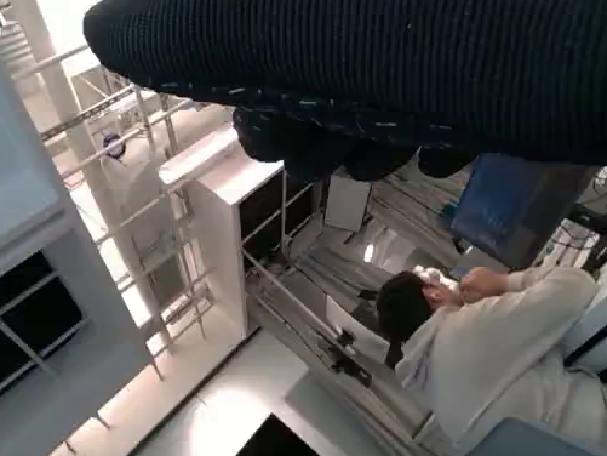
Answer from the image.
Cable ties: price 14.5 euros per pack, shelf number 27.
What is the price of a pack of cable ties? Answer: A pack of cable ties costs 14.5 euros.
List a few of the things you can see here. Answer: person, metal rails, white box-like units, blue object
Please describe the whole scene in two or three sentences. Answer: The view is tilted and shows a bright indoor space with white box-like units and thin metal rails. Someone with dark hair and a pale top is on the right, with a hand near their face. A dark, ribbed shape fills much of the top edge.
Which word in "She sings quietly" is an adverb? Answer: quietly
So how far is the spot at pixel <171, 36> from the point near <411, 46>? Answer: 38 millimetres
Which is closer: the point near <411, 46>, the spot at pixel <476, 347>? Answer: The point near <411, 46>
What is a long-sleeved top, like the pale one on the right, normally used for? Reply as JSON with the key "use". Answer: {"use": "worn to cover and warm the upper body"}
